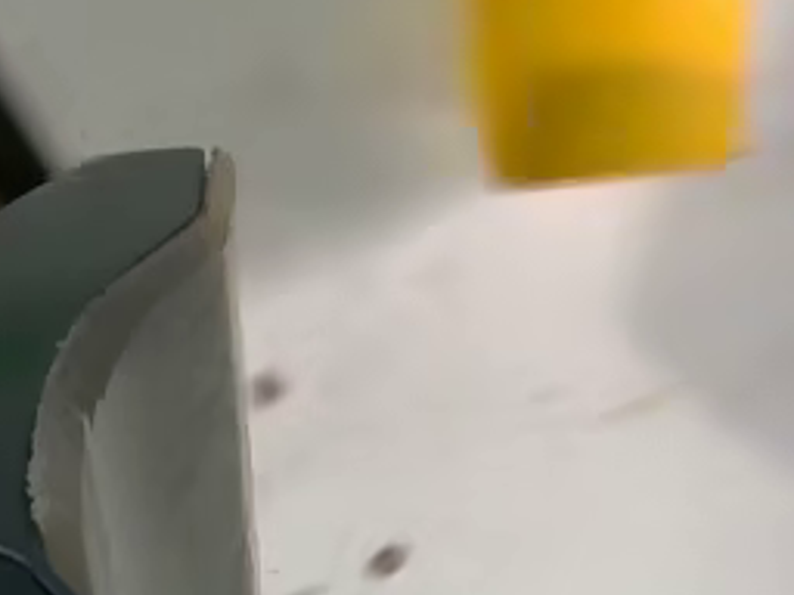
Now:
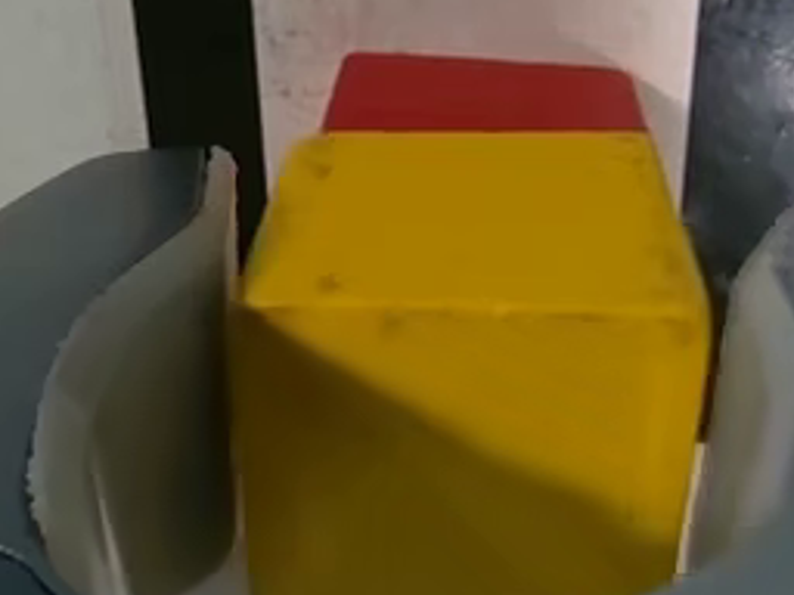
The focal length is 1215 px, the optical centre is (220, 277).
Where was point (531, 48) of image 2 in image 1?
out of view
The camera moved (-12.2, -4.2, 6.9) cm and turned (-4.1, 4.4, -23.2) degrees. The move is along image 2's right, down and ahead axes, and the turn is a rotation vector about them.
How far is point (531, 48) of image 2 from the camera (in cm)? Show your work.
Same point in image 1: out of view, so can't triangulate
Depth ≈ 17.1 cm
